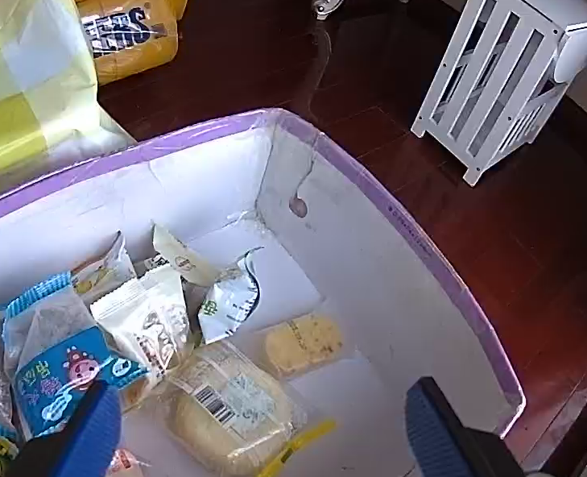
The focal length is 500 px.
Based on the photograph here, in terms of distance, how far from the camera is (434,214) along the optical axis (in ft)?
3.611

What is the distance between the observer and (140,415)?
287 millimetres

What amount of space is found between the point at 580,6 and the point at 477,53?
0.931ft

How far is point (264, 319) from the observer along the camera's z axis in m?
0.357

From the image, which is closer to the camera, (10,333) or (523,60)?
(10,333)

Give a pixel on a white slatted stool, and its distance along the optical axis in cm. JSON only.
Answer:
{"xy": [509, 72], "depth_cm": 94.5}

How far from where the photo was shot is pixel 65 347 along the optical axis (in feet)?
0.771

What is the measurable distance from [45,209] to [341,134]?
0.993 meters

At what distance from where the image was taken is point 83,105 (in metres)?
0.261

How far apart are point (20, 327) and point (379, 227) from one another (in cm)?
21.6

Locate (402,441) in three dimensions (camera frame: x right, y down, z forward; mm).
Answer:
(77, 140, 318)

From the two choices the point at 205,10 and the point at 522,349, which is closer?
the point at 522,349

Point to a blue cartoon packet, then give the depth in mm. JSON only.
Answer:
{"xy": [66, 378], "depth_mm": 227}

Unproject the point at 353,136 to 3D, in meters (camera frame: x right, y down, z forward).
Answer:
(0.147, -0.251, 1.199)

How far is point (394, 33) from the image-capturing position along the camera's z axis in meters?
1.563

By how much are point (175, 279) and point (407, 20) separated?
5.410 feet

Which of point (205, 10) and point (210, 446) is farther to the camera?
point (205, 10)

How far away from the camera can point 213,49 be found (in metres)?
1.313

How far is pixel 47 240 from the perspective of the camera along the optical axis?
28.5 cm
